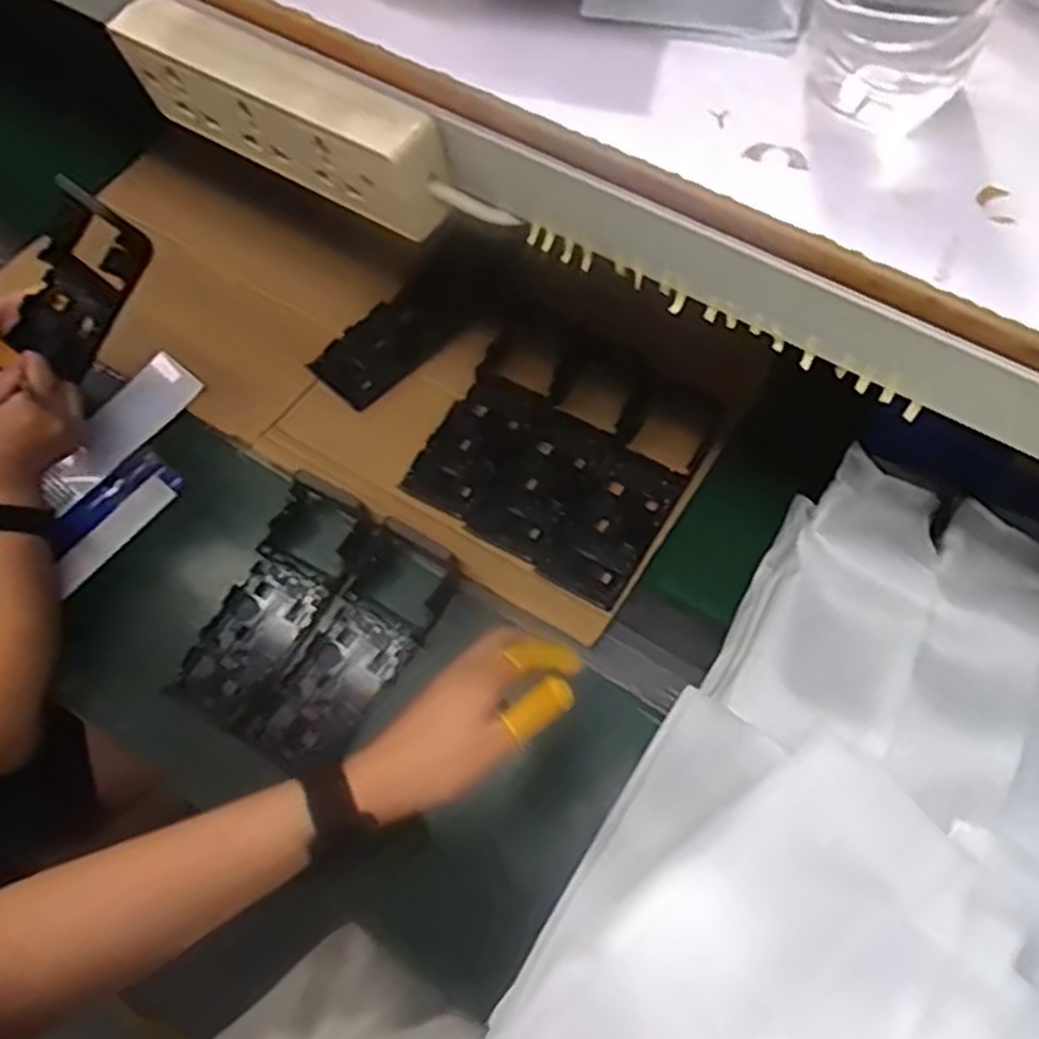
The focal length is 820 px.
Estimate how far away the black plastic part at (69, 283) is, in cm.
72.1
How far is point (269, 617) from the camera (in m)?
0.712
